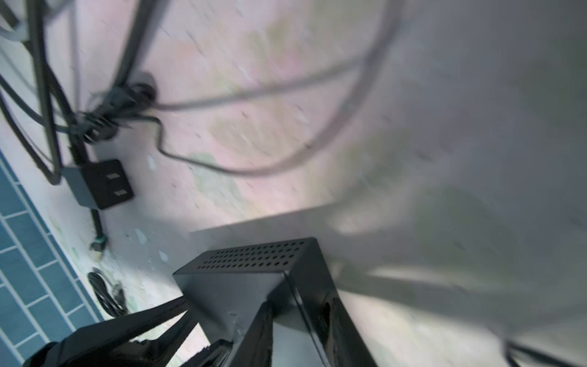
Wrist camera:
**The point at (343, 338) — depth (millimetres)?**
Around 70 mm.

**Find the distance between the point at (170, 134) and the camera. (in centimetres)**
Depth: 12.8 cm.

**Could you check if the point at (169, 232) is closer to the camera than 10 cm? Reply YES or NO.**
NO

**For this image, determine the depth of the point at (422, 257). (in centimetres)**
Close to 7.8 cm.

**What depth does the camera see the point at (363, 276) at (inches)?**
About 3.7 in from the camera.

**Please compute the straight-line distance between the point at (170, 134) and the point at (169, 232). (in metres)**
Around 0.086 m.

